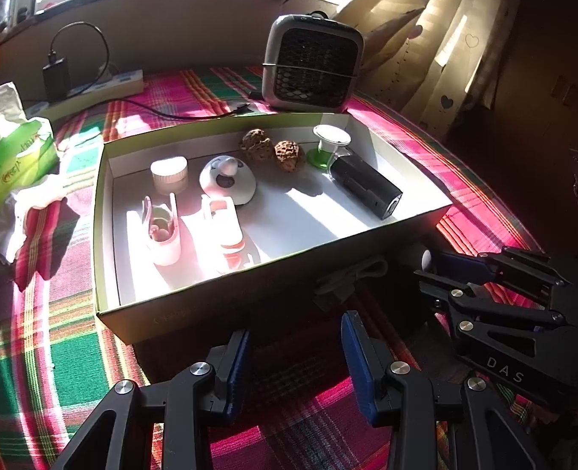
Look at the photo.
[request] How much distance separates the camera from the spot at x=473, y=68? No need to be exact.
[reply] 58 centimetres.
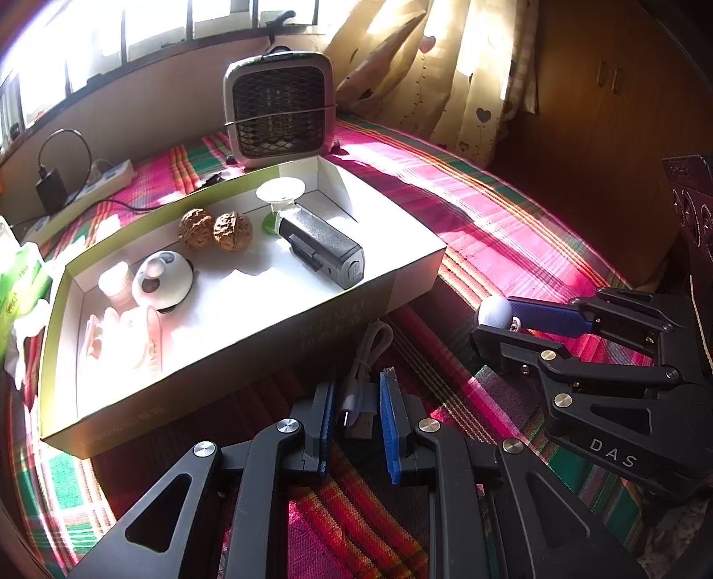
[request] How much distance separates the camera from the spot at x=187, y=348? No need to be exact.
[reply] 13 centimetres.
